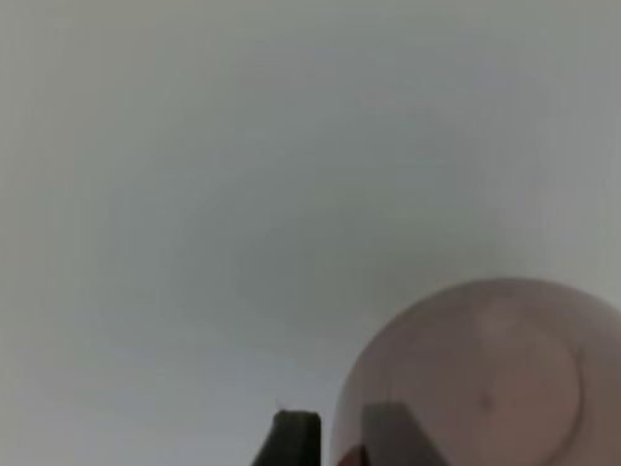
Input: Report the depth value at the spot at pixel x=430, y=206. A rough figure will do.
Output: 0.18 m
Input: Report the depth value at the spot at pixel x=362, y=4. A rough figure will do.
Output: 0.18 m
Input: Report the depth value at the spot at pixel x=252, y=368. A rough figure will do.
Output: 0.19 m
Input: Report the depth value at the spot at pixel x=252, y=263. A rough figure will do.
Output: 0.19 m
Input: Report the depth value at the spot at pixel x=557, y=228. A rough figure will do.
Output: 0.18 m
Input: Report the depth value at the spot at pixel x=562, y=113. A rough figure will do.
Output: 0.18 m
